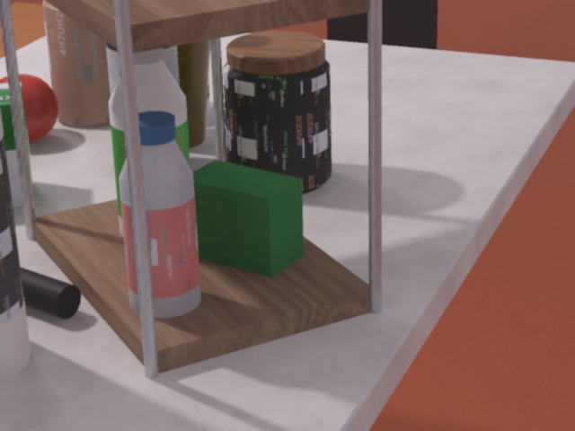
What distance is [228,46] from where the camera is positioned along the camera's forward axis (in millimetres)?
1083

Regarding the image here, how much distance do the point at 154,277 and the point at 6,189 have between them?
11.5cm

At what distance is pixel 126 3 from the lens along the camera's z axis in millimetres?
738

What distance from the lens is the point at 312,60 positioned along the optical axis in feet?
3.48

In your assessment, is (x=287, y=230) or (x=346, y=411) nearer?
(x=346, y=411)

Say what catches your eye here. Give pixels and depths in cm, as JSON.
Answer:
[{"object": "box", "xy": [248, 217], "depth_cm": 91.6}, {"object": "bottle", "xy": [163, 220], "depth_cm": 84.8}]

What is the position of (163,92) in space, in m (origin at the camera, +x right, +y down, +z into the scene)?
(-0.089, -0.089, 0.947)

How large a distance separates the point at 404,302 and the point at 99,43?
461 mm

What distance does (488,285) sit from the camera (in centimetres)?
258.1

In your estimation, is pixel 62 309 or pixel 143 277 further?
pixel 62 309

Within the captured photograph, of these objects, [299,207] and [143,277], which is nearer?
[143,277]

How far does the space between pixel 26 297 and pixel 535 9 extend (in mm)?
3715

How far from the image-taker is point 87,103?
4.109ft

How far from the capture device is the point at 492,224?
108.1cm

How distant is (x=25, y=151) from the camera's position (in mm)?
1007

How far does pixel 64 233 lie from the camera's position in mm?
1004

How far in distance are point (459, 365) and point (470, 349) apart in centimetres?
6.1

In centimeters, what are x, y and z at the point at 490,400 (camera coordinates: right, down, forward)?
(34.2, 31.0, 219.9)
